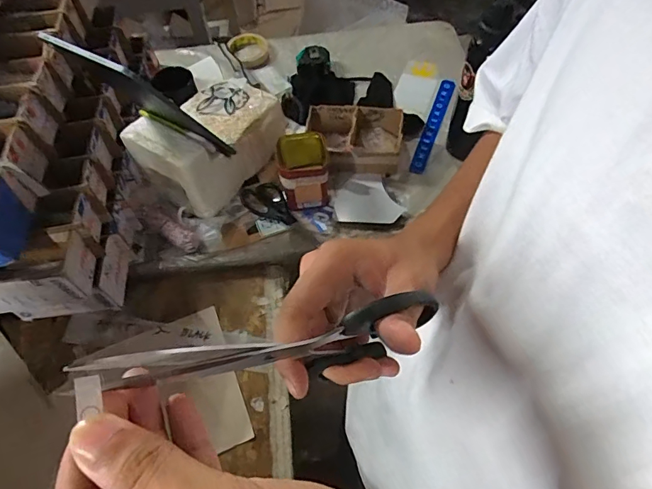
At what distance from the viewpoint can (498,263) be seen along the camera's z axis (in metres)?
0.258

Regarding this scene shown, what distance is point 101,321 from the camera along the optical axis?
27.49 inches

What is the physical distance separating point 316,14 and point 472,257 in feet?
3.113

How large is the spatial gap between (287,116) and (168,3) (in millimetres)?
617

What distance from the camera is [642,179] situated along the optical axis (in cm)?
18.6

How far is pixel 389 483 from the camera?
0.400 m

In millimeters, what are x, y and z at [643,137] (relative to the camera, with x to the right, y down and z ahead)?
(134, -45, 184)

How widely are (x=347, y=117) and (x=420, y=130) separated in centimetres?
15.3

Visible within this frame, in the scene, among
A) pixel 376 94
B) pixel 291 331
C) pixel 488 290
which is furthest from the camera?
pixel 376 94

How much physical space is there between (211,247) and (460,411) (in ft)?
1.719

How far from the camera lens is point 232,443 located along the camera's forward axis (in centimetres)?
60.9

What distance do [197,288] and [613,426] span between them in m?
0.628

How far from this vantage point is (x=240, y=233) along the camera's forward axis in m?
0.740

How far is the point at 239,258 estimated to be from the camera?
2.387 feet

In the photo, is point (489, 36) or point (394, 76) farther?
point (394, 76)

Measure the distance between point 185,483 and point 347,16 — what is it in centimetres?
112.7

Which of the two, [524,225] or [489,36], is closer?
[524,225]

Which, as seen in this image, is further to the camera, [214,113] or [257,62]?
[257,62]

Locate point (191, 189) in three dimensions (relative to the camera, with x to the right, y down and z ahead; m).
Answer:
(-0.212, -0.087, 0.691)

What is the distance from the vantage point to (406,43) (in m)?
1.014

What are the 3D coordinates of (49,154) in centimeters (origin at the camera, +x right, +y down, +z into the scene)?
(-39.8, -13.0, 63.0)

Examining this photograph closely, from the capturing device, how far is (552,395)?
0.231 meters

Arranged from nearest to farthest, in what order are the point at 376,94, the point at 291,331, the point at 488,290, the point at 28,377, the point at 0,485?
the point at 291,331
the point at 488,290
the point at 0,485
the point at 28,377
the point at 376,94
